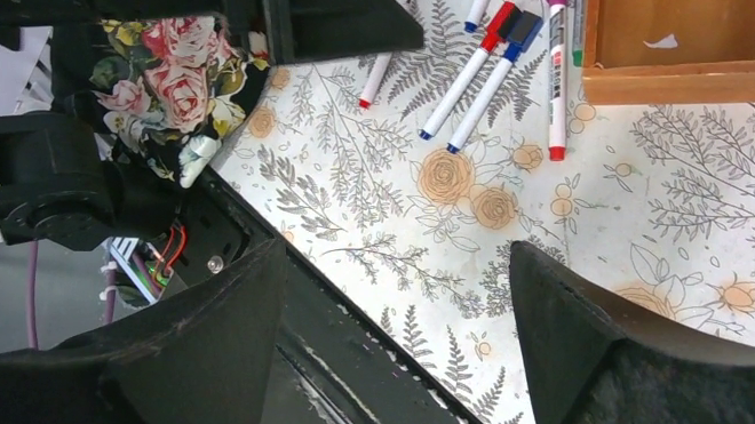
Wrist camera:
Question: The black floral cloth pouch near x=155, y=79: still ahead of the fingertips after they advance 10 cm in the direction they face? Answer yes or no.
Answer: Yes.

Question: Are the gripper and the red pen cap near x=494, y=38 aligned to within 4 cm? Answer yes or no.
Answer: No.

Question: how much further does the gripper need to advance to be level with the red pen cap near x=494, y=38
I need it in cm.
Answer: 20.8 cm.

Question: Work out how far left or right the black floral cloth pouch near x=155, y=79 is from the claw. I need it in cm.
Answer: Left: 21.3 cm.

